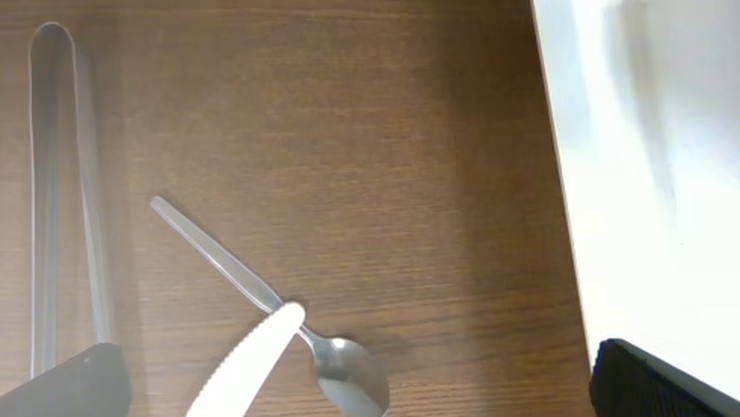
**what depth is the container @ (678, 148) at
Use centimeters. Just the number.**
23.4

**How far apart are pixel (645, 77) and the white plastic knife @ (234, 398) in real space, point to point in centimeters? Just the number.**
24.9

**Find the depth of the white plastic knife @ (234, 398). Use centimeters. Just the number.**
22.0

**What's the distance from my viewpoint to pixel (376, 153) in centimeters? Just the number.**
23.4

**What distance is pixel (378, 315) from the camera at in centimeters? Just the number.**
22.9

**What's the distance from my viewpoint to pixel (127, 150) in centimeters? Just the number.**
22.6

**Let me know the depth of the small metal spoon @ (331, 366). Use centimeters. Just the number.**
22.1

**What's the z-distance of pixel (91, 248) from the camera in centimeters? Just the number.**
22.2

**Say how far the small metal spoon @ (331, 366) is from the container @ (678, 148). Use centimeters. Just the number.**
19.3

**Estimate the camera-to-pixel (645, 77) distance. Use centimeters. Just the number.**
24.2

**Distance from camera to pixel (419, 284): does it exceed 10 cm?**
Yes.

